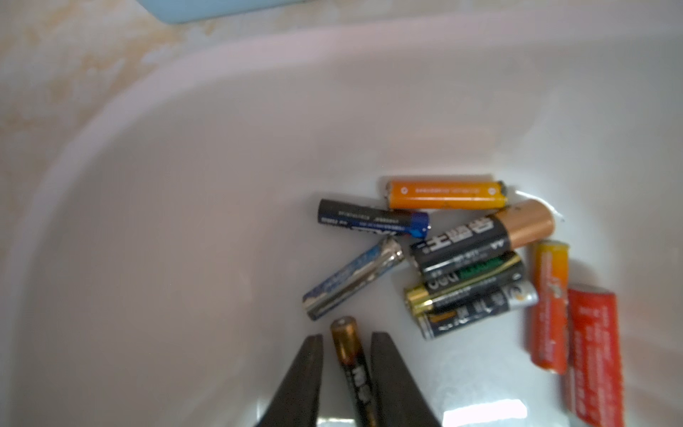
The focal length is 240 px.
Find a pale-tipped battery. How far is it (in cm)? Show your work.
Position in the image: (382, 255)
Opposite edges: (305, 309), (400, 244)
Size in pixels = sqrt((400 - 305)^2 + (309 - 244)^2) = 115 px
Real size: about 4.5 cm
Depth = focal length * real size / size in pixels = 240 * 4.5 / 115 = 9.4 cm
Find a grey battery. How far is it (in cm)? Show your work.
Position in the image: (515, 295)
Opposite edges: (420, 327), (535, 289)
Size in pixels = sqrt((535 - 420)^2 + (327 - 289)^2) = 121 px
Real size: about 4.5 cm
Depth = focal length * real size / size in pixels = 240 * 4.5 / 121 = 8.9 cm
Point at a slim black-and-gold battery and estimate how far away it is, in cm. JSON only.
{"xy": [345, 328], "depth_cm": 9.5}
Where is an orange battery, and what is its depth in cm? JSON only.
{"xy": [551, 269], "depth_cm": 8.8}
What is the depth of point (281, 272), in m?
0.104
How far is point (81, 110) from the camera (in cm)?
11.6
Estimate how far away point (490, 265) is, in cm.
9.0
